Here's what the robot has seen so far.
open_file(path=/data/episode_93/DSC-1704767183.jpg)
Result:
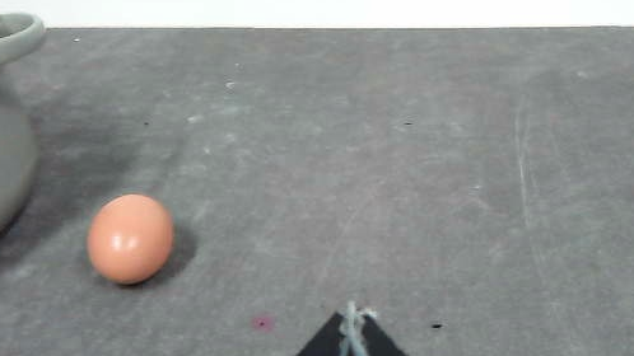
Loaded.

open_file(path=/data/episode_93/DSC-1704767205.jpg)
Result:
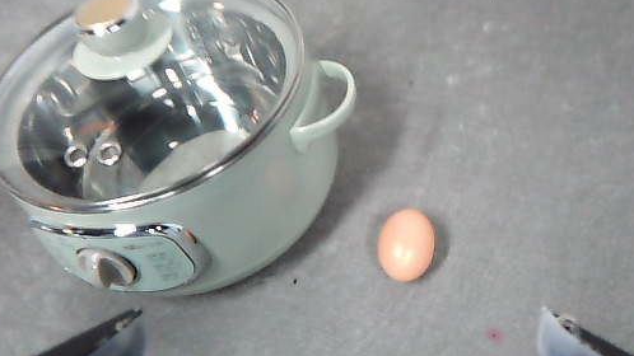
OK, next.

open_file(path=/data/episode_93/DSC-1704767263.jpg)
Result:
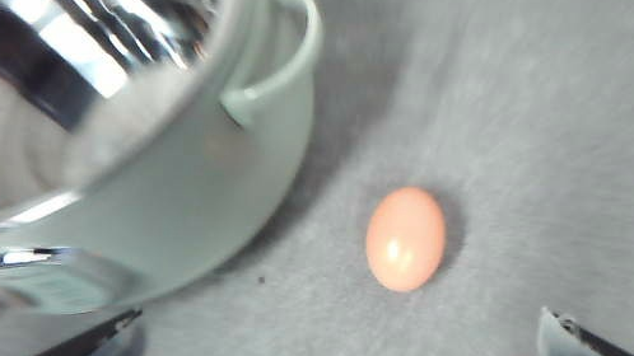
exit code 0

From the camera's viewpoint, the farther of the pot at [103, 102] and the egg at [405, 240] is the pot.
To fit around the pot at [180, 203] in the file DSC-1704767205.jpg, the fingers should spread 244mm.
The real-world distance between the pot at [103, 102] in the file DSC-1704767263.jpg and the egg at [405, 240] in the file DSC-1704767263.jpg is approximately 242mm.
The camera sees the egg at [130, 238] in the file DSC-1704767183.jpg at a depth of 301mm.
